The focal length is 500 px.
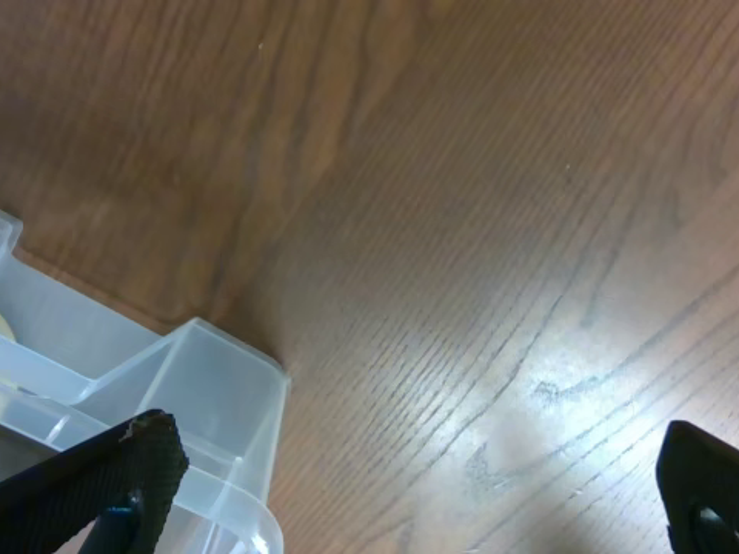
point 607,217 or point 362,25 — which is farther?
point 607,217

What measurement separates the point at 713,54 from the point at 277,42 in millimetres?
228

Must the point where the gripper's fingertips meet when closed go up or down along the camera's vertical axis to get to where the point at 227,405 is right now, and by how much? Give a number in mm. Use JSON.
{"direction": "down", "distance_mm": 44}

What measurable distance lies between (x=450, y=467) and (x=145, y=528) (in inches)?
10.44

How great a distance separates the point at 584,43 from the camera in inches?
9.78

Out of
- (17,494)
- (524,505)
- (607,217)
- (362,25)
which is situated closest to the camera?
(17,494)

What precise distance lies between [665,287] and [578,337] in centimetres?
6.0

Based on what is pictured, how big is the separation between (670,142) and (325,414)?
0.843ft

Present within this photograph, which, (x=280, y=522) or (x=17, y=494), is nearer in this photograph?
(x=17, y=494)

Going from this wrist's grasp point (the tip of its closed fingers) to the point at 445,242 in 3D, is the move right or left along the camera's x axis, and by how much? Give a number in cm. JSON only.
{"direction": "right", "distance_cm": 3.6}

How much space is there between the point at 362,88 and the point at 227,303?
14.3 cm

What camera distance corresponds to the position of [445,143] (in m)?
0.27

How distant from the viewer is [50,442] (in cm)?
17.1

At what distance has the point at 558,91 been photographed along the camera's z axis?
0.838 feet

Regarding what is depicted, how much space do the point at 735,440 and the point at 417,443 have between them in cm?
21.3

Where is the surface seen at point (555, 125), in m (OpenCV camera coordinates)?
(0.100, -0.082, 0.261)

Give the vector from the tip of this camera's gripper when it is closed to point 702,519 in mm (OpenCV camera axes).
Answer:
(47, 6, -17)

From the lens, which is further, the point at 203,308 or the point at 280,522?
the point at 280,522

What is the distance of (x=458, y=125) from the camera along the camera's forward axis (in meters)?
0.26

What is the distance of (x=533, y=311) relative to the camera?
291 mm

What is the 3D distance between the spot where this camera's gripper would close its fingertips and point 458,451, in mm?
245

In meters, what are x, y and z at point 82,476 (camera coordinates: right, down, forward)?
(-0.040, 0.028, 0.073)

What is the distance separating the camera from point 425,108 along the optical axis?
0.857ft

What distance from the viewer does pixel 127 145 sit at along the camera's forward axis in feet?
0.90

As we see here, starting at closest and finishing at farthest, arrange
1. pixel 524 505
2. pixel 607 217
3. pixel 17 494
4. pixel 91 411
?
pixel 17 494 → pixel 91 411 → pixel 607 217 → pixel 524 505

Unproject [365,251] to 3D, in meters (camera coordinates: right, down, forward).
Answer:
(-0.001, -0.014, 0.285)

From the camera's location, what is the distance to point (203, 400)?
12.35 inches
